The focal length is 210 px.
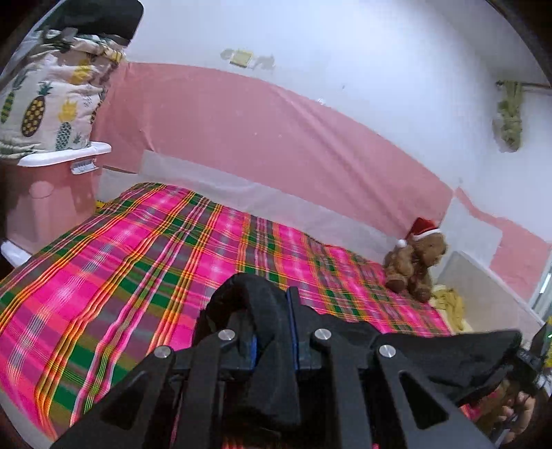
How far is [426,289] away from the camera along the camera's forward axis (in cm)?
88.8

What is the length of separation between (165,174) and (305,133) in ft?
2.211

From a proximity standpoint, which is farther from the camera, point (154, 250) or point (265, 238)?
point (265, 238)

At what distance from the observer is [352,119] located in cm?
83.1

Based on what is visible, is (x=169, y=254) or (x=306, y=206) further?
(x=306, y=206)

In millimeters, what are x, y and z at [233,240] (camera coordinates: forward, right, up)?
(719, -133, -11)

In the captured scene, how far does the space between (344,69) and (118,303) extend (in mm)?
1184

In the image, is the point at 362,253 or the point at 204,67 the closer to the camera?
the point at 204,67

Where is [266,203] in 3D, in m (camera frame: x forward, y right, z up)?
(0.973, -0.027, 0.155)

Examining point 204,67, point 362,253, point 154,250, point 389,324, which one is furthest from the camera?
point 362,253

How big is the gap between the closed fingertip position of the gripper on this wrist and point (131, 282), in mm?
369

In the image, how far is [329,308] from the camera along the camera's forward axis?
59.4cm

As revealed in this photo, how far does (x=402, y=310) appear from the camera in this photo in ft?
2.450

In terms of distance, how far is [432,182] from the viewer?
95.3cm

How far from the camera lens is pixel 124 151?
811mm

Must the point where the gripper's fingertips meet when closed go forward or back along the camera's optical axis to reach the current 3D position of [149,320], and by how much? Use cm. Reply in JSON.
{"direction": "forward", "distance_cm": 17.5}

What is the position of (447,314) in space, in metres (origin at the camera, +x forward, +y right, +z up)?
(0.850, 1.008, -0.445)

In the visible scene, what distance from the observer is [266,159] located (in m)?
0.896

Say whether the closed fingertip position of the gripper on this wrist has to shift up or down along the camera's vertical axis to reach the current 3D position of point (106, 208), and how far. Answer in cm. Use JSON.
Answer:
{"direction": "up", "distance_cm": 13.0}

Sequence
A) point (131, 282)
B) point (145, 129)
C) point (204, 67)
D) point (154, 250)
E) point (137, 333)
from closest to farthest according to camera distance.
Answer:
1. point (137, 333)
2. point (131, 282)
3. point (154, 250)
4. point (204, 67)
5. point (145, 129)

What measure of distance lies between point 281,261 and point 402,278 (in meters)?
0.604

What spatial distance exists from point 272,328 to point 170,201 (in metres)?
0.787

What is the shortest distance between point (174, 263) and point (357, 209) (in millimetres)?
876

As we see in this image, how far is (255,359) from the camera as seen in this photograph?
0.069m

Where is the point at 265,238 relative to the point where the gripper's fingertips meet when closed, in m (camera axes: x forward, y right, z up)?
(0.698, -0.027, 0.030)

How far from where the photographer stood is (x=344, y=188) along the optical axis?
3.151 ft

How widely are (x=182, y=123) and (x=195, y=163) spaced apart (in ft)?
0.675
